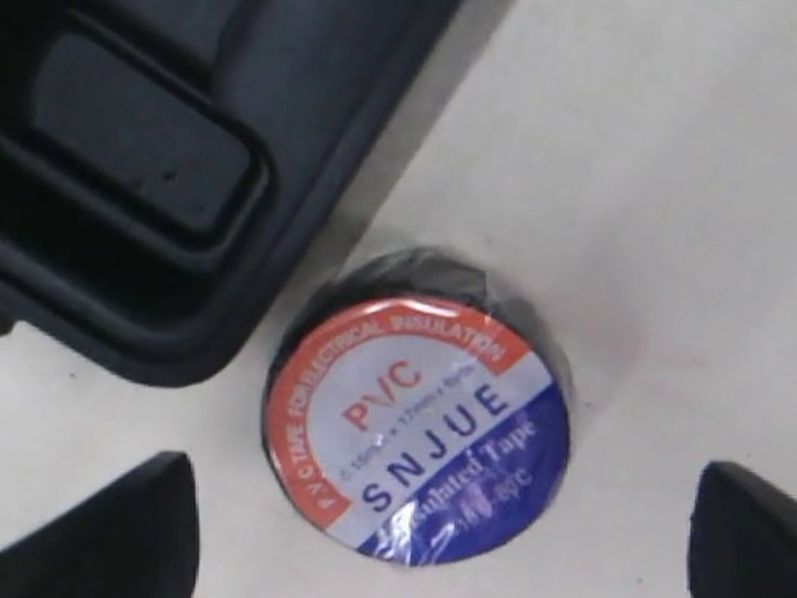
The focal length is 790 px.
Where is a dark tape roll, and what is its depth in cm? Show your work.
Pixel: (419, 429)
Edge pixels: (282, 341), (561, 481)
Size in pixels = sqrt((561 - 282)^2 + (481 - 341)^2) = 312 px
True size: about 5.2 cm
Depth = focal length * true size / size in pixels = 790 * 5.2 / 312 = 13.2 cm
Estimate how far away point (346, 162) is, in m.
0.11
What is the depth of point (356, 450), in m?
0.14
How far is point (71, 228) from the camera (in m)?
0.13
